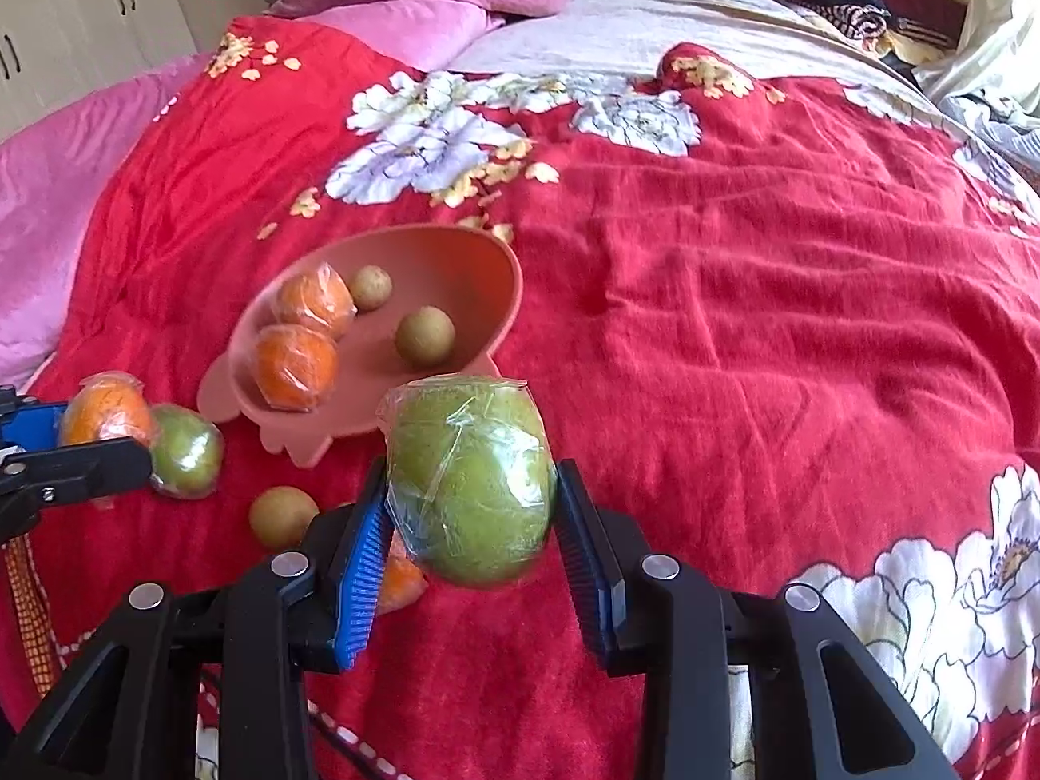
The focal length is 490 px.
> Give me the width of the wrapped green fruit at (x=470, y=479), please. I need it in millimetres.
That'd be about 35 millimetres.
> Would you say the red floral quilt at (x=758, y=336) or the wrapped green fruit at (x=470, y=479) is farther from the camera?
the red floral quilt
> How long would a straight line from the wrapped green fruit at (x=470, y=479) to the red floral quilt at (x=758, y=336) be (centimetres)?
15.2 centimetres or so.
